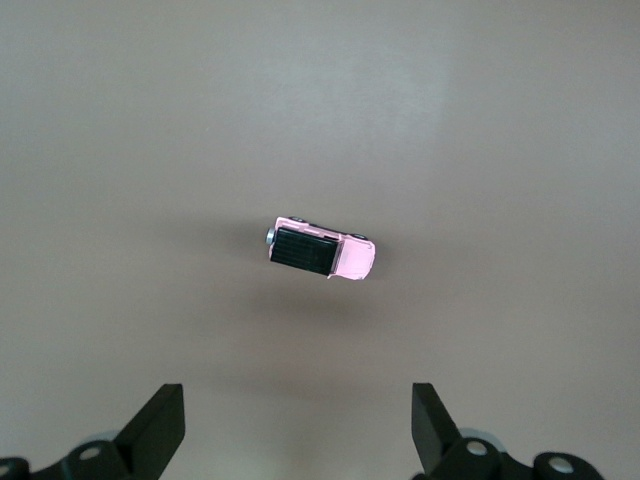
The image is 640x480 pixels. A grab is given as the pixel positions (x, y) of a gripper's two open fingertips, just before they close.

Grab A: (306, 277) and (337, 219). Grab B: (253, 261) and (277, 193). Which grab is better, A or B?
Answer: A

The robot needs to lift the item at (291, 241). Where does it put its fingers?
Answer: [[313, 275], [327, 221]]

